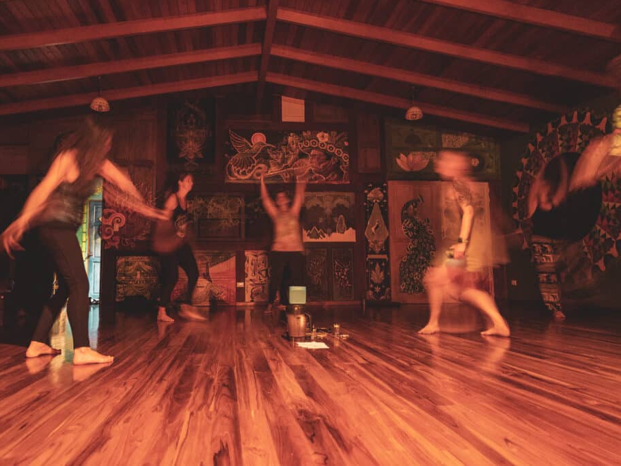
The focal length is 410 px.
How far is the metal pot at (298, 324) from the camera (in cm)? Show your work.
Endpoints: (298, 312), (298, 338)
Physical size ≈ 20.2 cm
Apparent size = 338 − 312 = 26 px
Distance from the camera = focal length × physical size ÷ apparent size = 410 × 20.2 ÷ 26 = 318.5 cm
